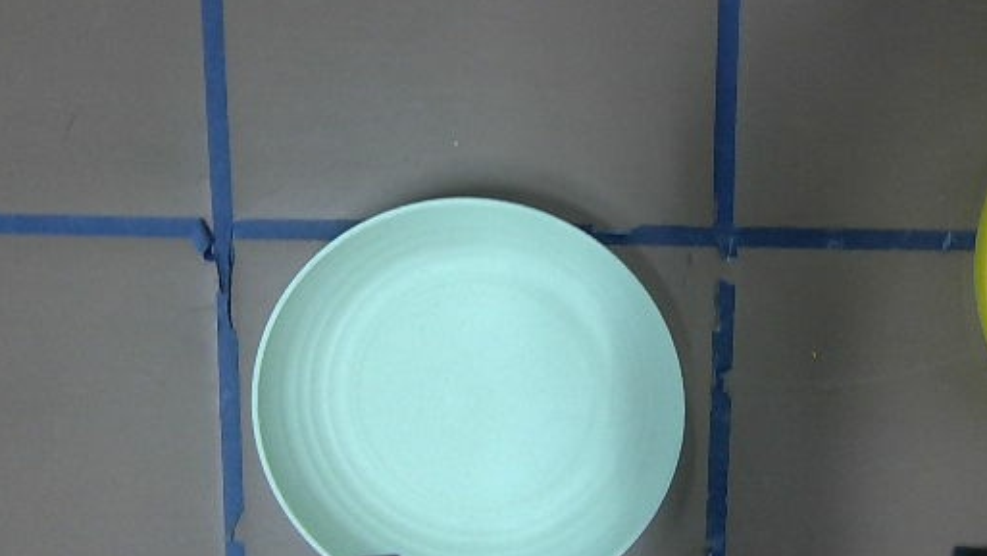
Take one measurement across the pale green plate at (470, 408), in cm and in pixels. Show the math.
Actual size ≈ 20.1 cm
Edge pixels: (275, 309), (663, 498)
Size in the image = √((663 − 275)² + (498 − 309)²) = 432 px
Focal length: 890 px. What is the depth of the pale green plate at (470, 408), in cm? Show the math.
Distance = focal length × actual size / size in the image = 890 × 20.1 / 432 = 41.4 cm
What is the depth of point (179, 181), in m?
0.43
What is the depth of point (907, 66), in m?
0.42
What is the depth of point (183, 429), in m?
0.45
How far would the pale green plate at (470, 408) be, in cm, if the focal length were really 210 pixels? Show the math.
Distance = focal length × actual size / size in the image = 210 × 20.1 / 432 = 9.8 cm
